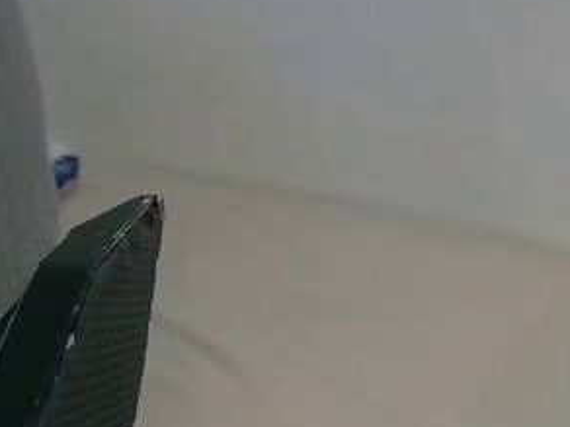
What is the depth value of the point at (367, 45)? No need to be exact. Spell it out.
Eighty centimetres.
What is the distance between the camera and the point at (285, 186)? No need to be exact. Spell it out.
Ninety centimetres.
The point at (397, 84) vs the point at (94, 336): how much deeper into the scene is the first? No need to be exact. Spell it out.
Seventy-two centimetres.
